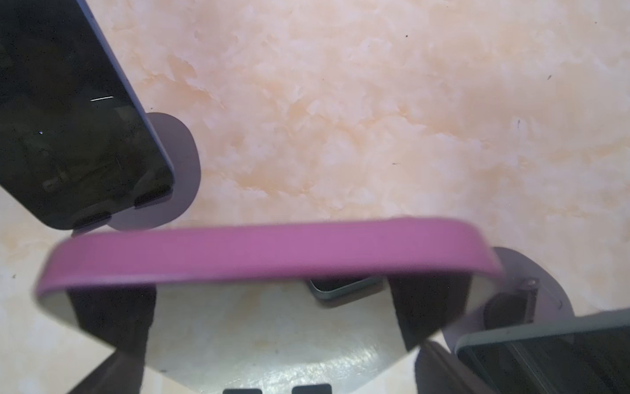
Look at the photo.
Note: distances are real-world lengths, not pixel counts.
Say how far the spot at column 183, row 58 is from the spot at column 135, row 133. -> 5.0 in
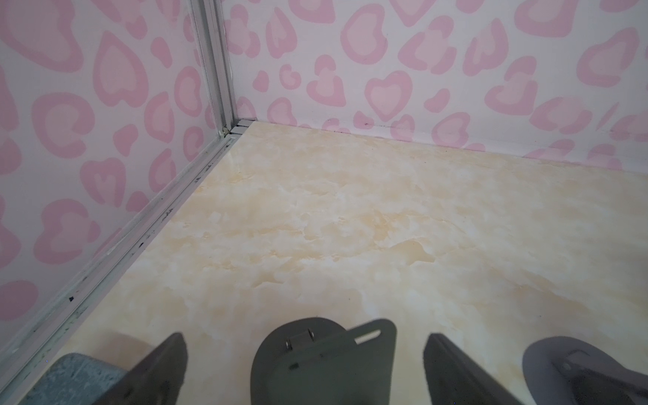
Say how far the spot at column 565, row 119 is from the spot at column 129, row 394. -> 22.0 in
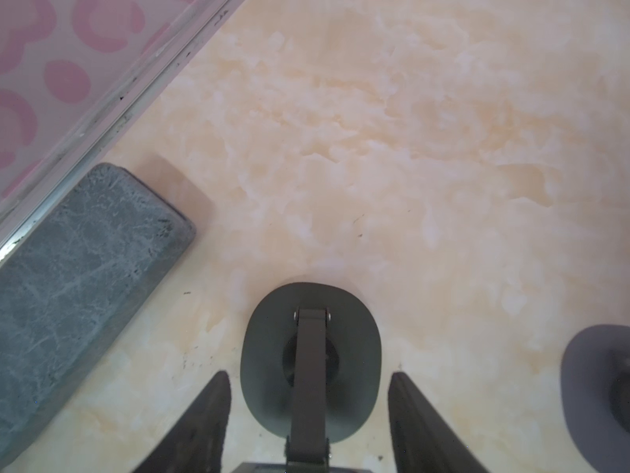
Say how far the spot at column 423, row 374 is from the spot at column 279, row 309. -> 3.8 in
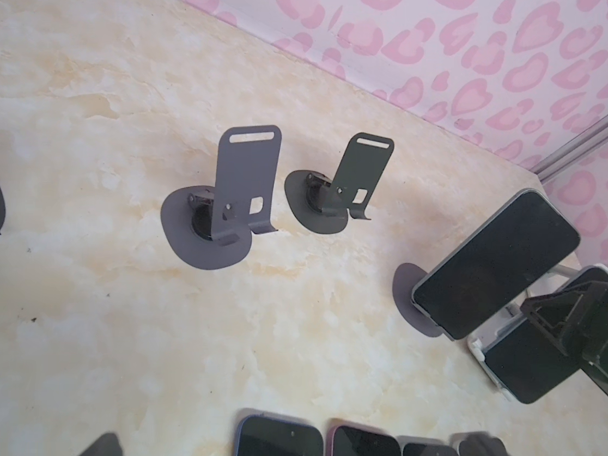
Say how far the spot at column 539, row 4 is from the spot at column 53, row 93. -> 26.1 in
